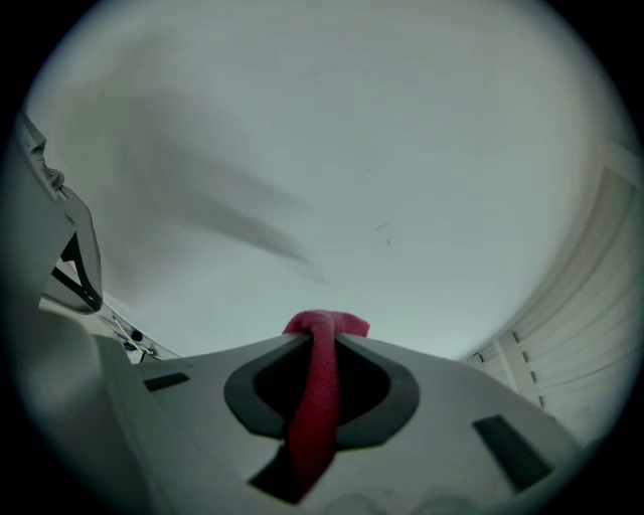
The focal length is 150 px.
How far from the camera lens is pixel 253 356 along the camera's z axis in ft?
0.21

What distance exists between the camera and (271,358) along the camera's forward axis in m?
0.07

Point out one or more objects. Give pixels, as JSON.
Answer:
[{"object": "pink cloth", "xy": [321, 393]}]

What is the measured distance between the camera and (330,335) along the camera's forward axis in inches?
3.78

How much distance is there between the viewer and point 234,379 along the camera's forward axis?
0.153ft

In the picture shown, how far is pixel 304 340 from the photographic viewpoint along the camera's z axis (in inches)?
3.50

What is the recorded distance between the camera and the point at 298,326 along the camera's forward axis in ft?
0.35
